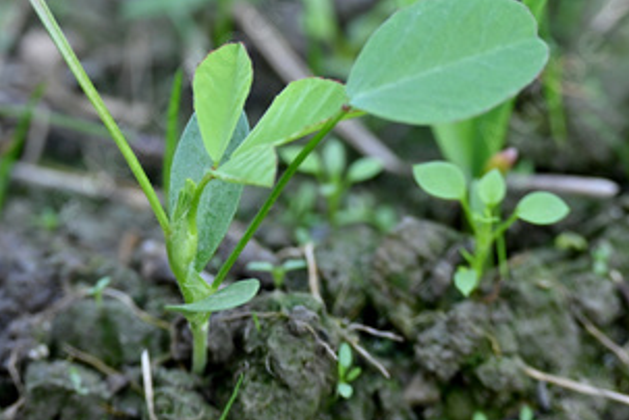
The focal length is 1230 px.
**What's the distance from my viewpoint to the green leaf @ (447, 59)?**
Roughly 0.114 m from the viewpoint.

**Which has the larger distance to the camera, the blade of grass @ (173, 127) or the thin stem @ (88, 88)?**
The blade of grass is farther.

